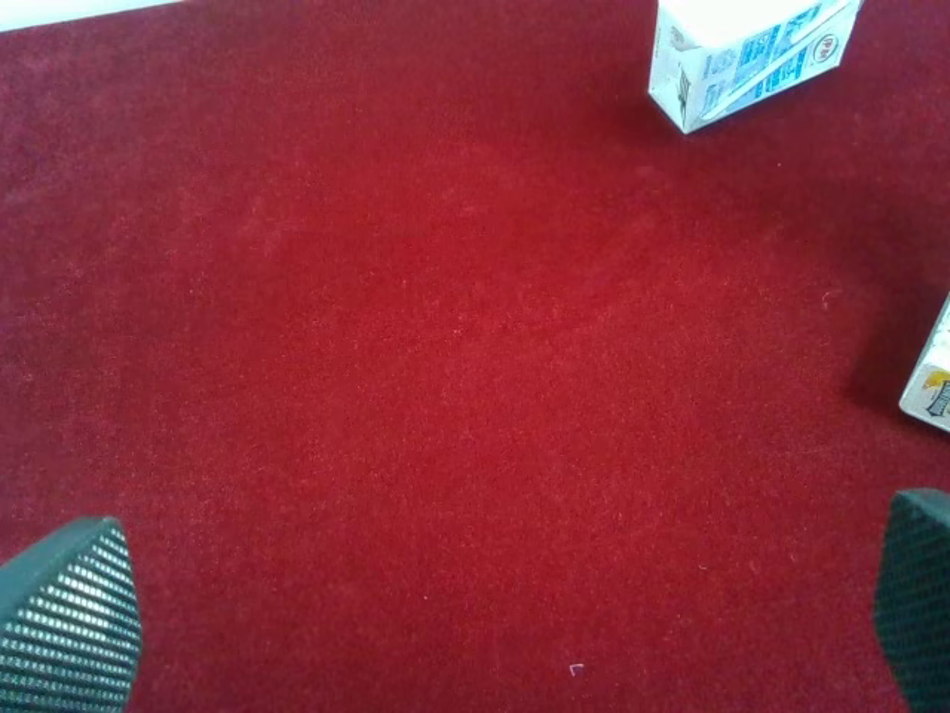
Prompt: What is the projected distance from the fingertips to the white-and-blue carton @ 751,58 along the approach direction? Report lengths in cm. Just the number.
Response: 41.2

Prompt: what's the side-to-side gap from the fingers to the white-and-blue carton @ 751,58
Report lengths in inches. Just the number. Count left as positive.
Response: -5.8

